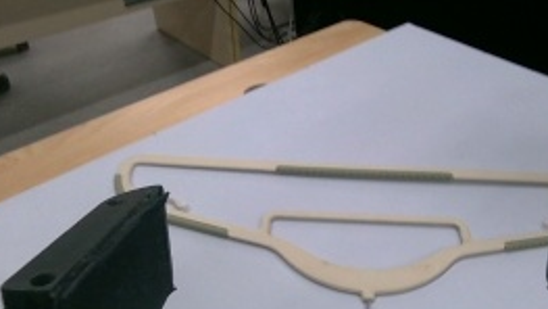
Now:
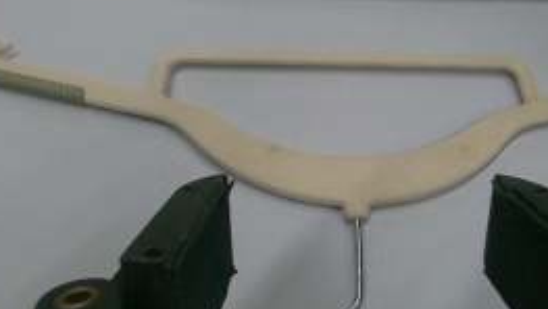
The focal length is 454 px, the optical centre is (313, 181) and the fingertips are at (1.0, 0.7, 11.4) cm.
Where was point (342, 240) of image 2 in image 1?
out of view
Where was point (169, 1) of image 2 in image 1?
[268, 183]
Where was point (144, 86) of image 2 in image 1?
[257, 228]
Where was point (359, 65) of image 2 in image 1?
[372, 221]
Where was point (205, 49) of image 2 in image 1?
[288, 209]
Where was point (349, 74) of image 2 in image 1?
[366, 225]
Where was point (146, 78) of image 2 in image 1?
[258, 224]
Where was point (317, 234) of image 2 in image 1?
[347, 307]
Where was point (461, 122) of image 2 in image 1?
[427, 253]
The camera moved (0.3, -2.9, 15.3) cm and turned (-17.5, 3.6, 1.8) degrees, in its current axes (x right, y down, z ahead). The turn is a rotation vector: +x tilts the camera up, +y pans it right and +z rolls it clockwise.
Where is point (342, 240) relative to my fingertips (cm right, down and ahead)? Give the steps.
In image 1: out of view, so can't triangulate
Estimated depth ≈ 14.9 cm
Right of the camera = (x - centre x) · depth / focal length = (342 - 313) · 14.9 / 454 = 1.0 cm
Down from the camera = (y - centre y) · depth / focal length = (240 - 181) · 14.9 / 454 = 1.9 cm
From the fingertips = (right, down, depth) - fingertips = (1.0, 1.9, 14.9) - (1.0, 0.7, 11.4) = (0.0, 1.2, 3.5) cm
Is that point where the fingertips would close? no
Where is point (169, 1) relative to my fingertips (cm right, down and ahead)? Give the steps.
In image 1: (268, 183)
Lens distortion: small
Without the rotation = (268, 183) rotated by (17.5, -3.6, -1.8) degrees = (234, 41)
Disparity in x = 234 - 169 = 65 px
Pixels from centre = 234 - 313 = -79 px
Depth = (focal length · move right - pixels from centre · move ahead) / disparity = (454 · 0.3 - (-79) · 15.3) / 65 = (136.2 - (-1208.7)) / 65 = 1344.9 / 65 = 20.7 cm
Right of the camera = (x - centre x) · depth / focal length = (169 - 313) · 20.7 / 454 = -6.6 cm
Down from the camera = (y - centre y) · depth / focal length = (1 - 181) · 20.7 / 454 = -8.2 cm
From the fingertips = (right, down, depth) - fingertips = (-6.6, -8.2, 20.7) - (1.0, 0.7, 11.4) = (-7.6, -8.9, 9.3) cm
Is that point where the fingertips would close? no
